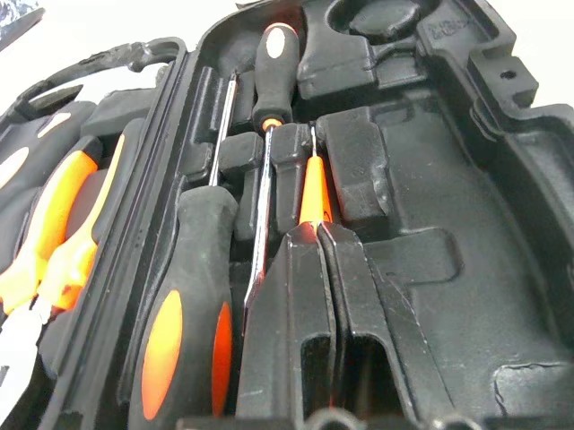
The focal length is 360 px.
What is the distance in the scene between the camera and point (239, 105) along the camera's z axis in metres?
0.17

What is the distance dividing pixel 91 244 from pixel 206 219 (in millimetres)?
46

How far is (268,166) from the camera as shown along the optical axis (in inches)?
5.30

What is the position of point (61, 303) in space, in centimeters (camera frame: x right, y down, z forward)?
(-7.6, 2.9, 11.8)

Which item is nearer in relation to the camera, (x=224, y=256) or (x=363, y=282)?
(x=363, y=282)

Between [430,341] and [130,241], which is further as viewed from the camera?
[130,241]

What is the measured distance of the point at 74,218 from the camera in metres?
0.15

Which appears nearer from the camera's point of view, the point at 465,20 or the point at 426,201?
the point at 426,201

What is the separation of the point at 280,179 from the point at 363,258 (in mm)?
62

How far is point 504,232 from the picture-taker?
0.345ft

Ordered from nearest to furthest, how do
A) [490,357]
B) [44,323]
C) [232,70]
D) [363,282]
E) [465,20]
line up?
1. [363,282]
2. [490,357]
3. [44,323]
4. [465,20]
5. [232,70]

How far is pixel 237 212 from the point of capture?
12.8 centimetres

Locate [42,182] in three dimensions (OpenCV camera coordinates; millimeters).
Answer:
(-121, -17, 173)

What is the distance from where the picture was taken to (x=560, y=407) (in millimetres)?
79

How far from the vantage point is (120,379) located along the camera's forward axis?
0.10 meters

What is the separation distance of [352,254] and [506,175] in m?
0.07

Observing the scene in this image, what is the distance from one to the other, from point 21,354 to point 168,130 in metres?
0.10

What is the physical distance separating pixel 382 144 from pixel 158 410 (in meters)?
0.10

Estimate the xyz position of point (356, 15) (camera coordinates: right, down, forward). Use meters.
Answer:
(0.037, -0.107, 0.185)

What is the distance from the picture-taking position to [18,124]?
223 mm

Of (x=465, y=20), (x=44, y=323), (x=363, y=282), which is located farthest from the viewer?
(x=465, y=20)

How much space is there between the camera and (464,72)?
12.8 centimetres

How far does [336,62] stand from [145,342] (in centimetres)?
13.4
